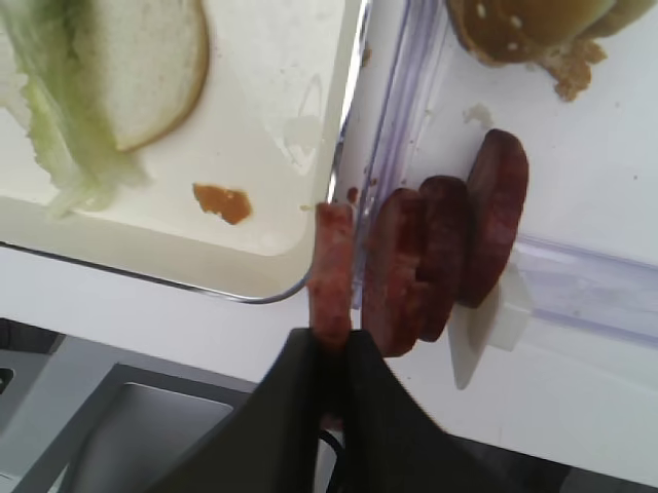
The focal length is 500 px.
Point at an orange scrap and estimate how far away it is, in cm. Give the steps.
Position in the image: (221, 201)
Opposite edges: (195, 199), (251, 210)
Size in pixels = sqrt((251 - 195)**2 + (210 - 199)**2) = 57 px
Physical size ~ 2.5 cm
Depth = focal length * physical size / size in pixels = 500 * 2.5 / 57 = 21.9 cm
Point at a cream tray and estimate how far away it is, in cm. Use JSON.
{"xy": [279, 92], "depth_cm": 19.2}
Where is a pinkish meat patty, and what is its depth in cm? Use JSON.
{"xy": [334, 271], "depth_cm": 11.6}
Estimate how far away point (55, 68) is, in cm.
16.5
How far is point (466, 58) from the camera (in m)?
0.181
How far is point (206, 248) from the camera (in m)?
0.220
